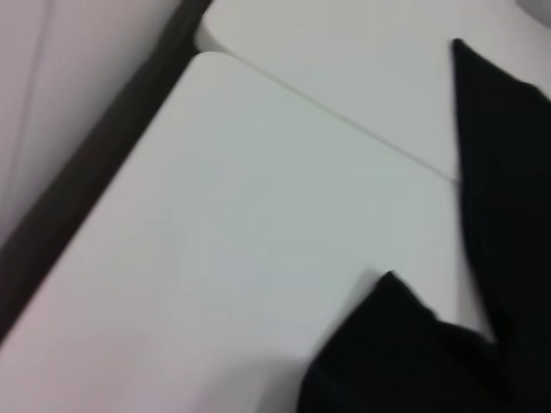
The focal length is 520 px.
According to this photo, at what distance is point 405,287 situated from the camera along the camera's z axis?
1.054 ft

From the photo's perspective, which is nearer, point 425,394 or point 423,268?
point 425,394

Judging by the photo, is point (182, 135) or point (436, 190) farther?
point (436, 190)

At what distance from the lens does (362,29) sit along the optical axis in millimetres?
530

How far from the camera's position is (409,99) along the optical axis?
0.485 m

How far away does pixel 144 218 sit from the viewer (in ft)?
0.883

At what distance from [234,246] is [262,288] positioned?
0.028 meters

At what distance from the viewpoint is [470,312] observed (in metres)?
0.343

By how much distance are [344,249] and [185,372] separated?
13.7 cm

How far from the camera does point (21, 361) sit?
0.654ft

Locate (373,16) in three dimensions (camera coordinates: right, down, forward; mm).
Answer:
(110, -206, 564)

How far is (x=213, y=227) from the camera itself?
11.28 inches

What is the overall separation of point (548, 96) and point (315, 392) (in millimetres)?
585

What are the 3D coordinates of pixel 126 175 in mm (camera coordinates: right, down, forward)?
(-76, -18, 279)

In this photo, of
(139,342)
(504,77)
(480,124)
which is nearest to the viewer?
(139,342)

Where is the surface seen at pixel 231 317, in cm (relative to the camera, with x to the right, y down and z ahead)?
(-1.9, 5.3, 25.5)

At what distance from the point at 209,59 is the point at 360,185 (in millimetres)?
143

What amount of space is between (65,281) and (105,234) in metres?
0.032

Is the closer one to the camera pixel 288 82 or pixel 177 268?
pixel 177 268

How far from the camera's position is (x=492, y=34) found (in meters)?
0.718

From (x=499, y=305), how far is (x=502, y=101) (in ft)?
0.988

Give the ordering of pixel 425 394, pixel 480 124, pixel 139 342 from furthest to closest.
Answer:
pixel 480 124 → pixel 425 394 → pixel 139 342

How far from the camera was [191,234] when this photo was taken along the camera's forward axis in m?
0.276
